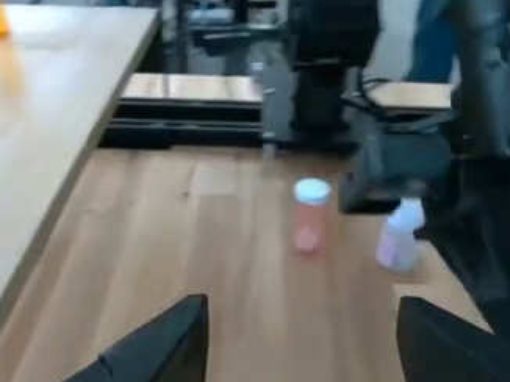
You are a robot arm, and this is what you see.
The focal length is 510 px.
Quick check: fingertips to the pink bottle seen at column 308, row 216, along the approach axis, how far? 29.0 cm ahead.
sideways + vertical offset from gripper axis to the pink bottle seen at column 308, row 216 You'd move 2.3 cm to the right and 7.1 cm down.
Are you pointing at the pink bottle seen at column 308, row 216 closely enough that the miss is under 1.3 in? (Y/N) N.
